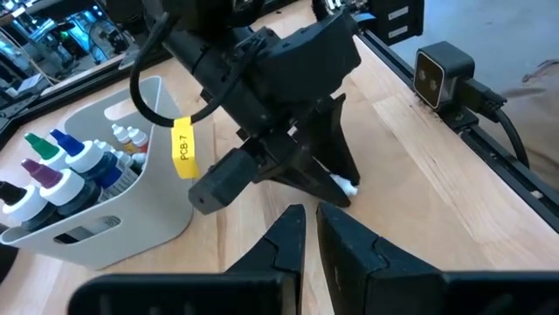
**Question:** To measure how far the small bottle located at (53, 156) is from the gripper, holding the tape's zero end at the small bottle located at (53, 156), which way would the tape run as seen from the camera, right or left?
A. right
B. left
**Answer:** A

**Question:** Which side edge of the image is the white cap located at (65, 191) close to, right or left?
A. right
B. left
**Answer:** B

